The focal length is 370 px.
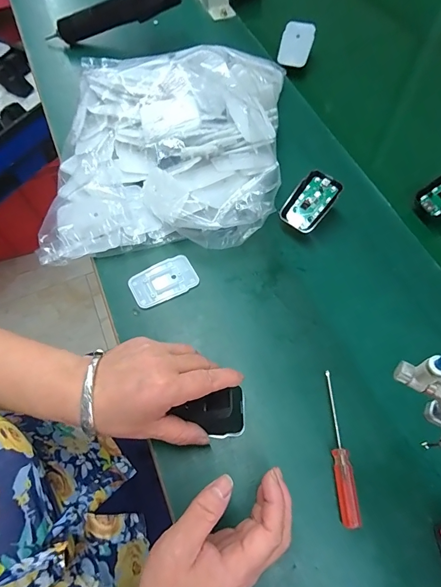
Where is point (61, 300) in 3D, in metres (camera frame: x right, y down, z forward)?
(-0.536, 0.024, 1.246)

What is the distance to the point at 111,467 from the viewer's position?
0.362 meters

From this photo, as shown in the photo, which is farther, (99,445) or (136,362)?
(99,445)

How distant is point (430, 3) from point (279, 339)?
3.068ft

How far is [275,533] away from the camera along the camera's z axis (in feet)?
0.785

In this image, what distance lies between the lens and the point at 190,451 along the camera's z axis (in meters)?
0.326

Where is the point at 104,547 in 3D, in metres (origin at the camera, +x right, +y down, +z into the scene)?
(-0.097, 0.215, 0.306)

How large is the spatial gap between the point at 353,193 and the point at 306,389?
0.842 feet

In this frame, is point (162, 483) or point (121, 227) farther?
point (121, 227)

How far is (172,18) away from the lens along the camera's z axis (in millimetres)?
631

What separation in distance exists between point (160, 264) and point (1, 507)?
0.845 ft

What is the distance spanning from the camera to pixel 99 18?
22.28 inches

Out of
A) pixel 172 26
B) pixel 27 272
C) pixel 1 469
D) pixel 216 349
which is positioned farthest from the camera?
pixel 27 272

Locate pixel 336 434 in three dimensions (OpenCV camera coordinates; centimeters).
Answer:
(10.3, 12.5, 32.2)

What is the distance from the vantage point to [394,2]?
2.868 feet

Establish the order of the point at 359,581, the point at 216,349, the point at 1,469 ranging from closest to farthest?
the point at 1,469 → the point at 359,581 → the point at 216,349

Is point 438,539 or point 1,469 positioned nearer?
point 1,469

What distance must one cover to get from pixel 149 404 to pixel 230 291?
0.547 feet

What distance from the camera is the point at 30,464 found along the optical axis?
0.840 feet

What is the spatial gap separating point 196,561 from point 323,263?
301 mm

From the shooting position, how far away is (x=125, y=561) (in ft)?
1.046

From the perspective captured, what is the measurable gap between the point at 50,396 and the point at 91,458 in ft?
0.386

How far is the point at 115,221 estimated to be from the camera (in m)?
0.398
